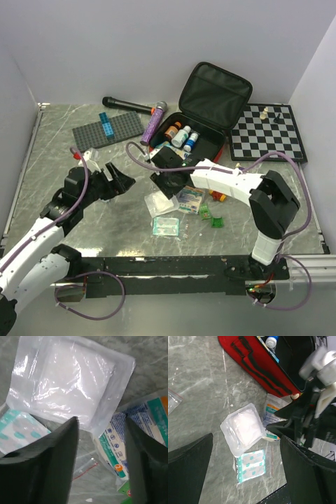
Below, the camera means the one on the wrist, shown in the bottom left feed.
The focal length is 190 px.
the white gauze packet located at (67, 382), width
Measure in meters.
about 0.116 meters
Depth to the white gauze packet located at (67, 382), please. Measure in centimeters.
about 19.3 centimeters
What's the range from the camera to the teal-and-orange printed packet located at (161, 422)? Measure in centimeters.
about 20.7 centimeters
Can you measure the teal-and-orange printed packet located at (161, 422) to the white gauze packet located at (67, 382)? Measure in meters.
about 0.110 meters
